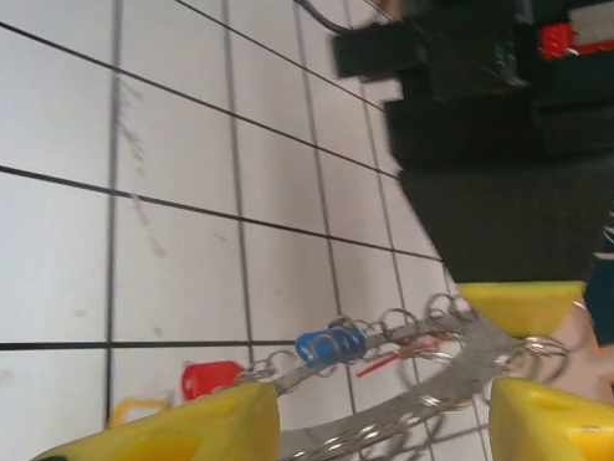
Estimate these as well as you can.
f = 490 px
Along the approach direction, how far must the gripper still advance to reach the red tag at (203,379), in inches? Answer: 6.8 in ahead.
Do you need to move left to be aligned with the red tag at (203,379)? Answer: yes
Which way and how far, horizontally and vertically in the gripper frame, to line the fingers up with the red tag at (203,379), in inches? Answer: You'd move 4.5 in to the left and 6.4 in down.
